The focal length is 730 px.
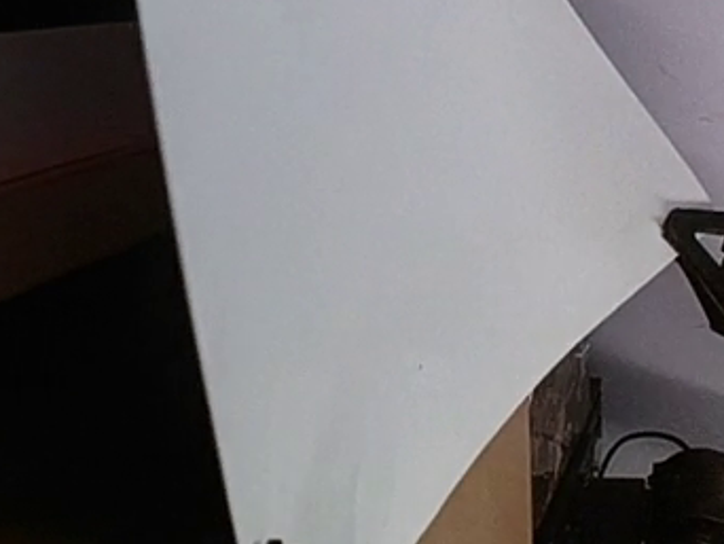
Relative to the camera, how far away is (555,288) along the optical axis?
296 mm

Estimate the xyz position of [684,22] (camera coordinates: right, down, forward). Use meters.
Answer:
(0.341, -0.244, 0.671)

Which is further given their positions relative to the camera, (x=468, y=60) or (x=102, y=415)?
(x=468, y=60)

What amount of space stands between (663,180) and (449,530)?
0.208 meters

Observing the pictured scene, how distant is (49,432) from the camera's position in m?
0.121

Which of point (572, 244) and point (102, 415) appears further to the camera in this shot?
point (572, 244)

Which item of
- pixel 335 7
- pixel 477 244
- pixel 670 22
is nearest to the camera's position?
pixel 335 7

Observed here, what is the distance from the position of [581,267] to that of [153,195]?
0.733 ft

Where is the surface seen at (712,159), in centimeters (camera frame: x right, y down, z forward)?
(36.6, -10.6, 69.1)

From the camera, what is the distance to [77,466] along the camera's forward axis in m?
0.126

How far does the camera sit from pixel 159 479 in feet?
0.476

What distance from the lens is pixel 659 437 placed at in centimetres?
74.5

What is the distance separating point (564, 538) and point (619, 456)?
0.902 ft

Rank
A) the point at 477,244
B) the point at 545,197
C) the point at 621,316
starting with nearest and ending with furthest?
1. the point at 477,244
2. the point at 545,197
3. the point at 621,316

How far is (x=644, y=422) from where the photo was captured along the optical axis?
773 mm

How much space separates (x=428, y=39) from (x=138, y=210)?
0.510ft

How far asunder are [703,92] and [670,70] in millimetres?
42

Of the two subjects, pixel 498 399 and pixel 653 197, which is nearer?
pixel 498 399

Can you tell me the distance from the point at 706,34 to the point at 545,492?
47.6cm

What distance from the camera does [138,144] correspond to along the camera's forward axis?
0.470 feet

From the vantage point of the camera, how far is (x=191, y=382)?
153 millimetres

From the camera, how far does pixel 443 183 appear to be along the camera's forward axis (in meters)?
0.245

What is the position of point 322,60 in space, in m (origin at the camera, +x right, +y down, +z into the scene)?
(-0.010, -0.055, 0.183)
